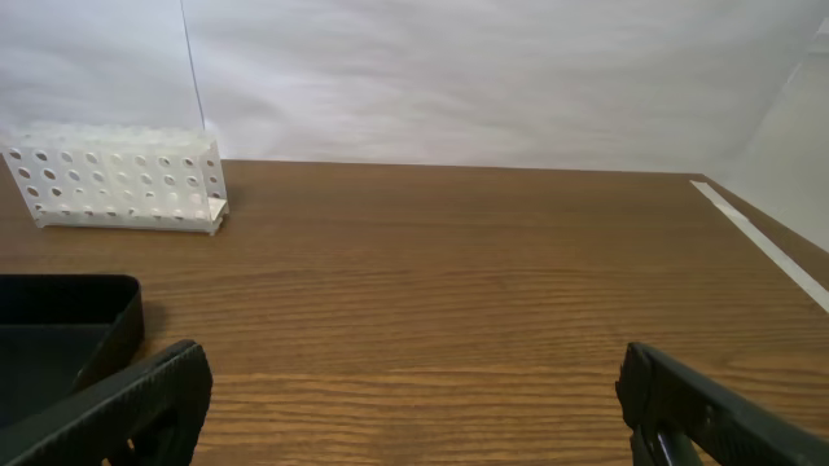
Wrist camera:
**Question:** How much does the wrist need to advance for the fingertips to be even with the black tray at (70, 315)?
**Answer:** 143 millimeters

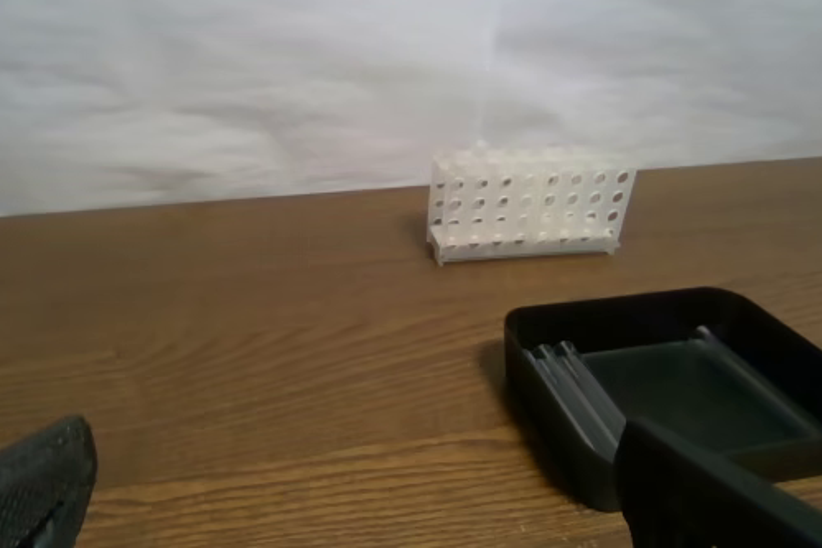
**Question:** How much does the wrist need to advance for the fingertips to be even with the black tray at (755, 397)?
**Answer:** 203 millimeters

